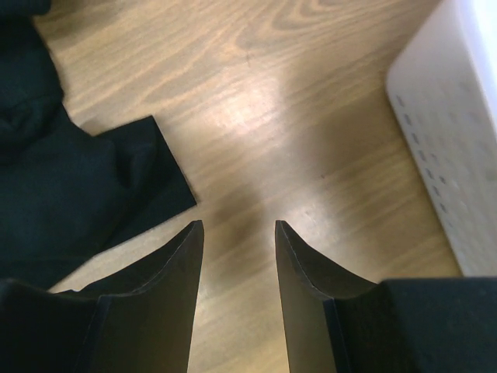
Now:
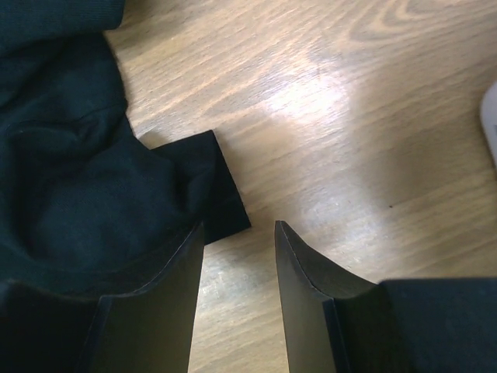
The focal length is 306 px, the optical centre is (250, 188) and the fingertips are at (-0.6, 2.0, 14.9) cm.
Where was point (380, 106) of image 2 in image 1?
[305, 86]
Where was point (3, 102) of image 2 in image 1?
out of view
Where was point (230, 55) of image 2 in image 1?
[164, 44]
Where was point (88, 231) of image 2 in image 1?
[29, 216]
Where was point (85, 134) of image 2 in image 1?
[19, 123]
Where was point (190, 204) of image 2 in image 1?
[134, 182]
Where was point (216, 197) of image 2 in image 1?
[161, 179]
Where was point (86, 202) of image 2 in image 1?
[25, 189]
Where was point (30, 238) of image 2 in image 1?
out of view
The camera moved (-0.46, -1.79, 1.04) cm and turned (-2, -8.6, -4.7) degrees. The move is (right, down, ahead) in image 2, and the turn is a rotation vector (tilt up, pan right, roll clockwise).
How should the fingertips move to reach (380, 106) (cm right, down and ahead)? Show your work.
In image 1: (305, 86)
Lens distortion: small
With the camera's turn undone = (305, 86) rotated by (2, 8.6, 4.7) degrees = (364, 76)
Parallax in y = 76 − 106 = -30 px
Pixels from centre = 76 − 188 = -112 px
Depth = (focal length × move down − pixels from centre × move ahead) ÷ parallax = (306 × (-1.79) − (-112) × 1.04) ÷ (-30) = (-547.74 − (-116.48)) ÷ (-30) = -431.26 ÷ (-30) = 14.4 cm
Right of the camera = (x − centre x) × depth ÷ focal length = (380 − 250) × 14.4 ÷ 306 = 6.1 cm
Down from the camera = (y − centre y) × depth ÷ focal length = (106 − 188) × 14.4 ÷ 306 = -3.9 cm
From the fingertips = (right, down, depth) − fingertips = (6.1, -3.9, 14.4) − (-0.6, 2.0, 14.9) = (6.7, -5.9, -0.5) cm
Would closing now pinch that exact spot? no
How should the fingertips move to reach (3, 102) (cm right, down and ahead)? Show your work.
In image 1: out of view, so can't triangulate
Depth by eye ≈ 14.5 cm
Right of the camera ≈ -11.9 cm
Down from the camera ≈ -4.1 cm
From the fingertips = (right, down, depth) − fingertips = (-11.9, -4.1, 14.5) − (-0.6, 2.0, 14.9) = (-11.3, -6.1, -0.4) cm
Would closing now pinch that exact spot? no
